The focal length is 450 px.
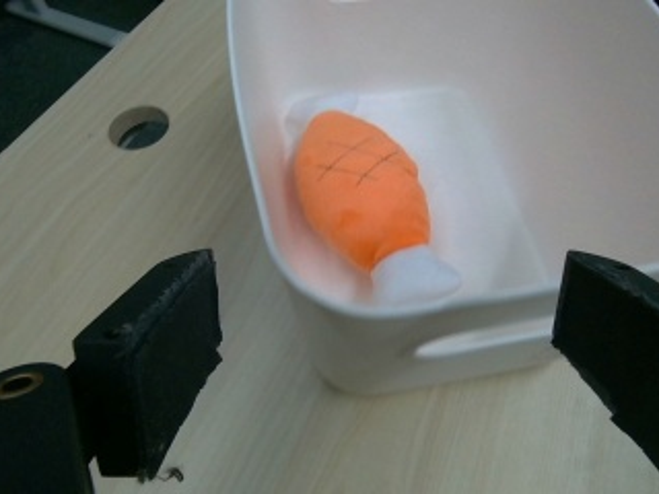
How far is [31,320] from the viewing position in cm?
29.1

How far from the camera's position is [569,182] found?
0.892 feet

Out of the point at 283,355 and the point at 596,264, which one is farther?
the point at 283,355

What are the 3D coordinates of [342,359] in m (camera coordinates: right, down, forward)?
(0.006, 0.049, 0.197)

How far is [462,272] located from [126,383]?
25.5 centimetres

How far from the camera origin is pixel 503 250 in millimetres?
299

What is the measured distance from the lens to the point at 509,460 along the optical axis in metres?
0.24

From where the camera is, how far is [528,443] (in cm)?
24.5

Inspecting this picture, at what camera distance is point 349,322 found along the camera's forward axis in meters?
0.15

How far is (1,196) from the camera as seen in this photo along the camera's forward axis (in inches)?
13.38

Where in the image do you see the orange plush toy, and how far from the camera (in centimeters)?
[361, 186], 25.7 centimeters

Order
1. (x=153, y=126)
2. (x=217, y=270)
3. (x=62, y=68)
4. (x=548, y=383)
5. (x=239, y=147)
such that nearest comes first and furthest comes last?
(x=548, y=383) → (x=217, y=270) → (x=239, y=147) → (x=153, y=126) → (x=62, y=68)

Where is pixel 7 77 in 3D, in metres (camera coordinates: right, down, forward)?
(-0.932, -0.492, 1.325)

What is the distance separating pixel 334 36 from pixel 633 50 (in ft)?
0.64

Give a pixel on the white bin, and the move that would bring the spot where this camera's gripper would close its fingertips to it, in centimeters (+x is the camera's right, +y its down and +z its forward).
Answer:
(633,163), offset (14.2, -5.0, 10.9)

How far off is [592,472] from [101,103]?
1.445ft

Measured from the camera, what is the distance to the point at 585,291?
0.09m

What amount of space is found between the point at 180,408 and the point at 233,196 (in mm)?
266

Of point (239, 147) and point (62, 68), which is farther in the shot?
point (62, 68)
